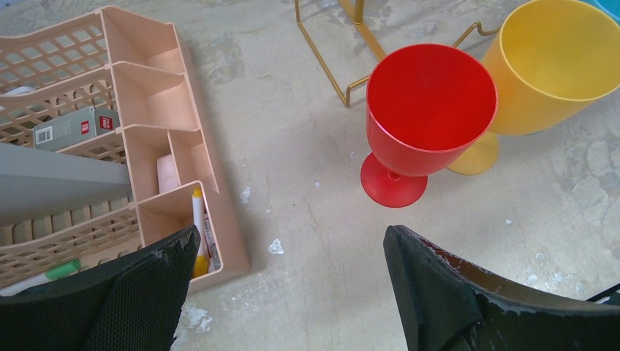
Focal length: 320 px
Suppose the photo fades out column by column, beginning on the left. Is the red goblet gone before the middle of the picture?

no

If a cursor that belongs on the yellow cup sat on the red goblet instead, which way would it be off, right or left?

left

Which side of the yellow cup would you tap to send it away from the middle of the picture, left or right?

left

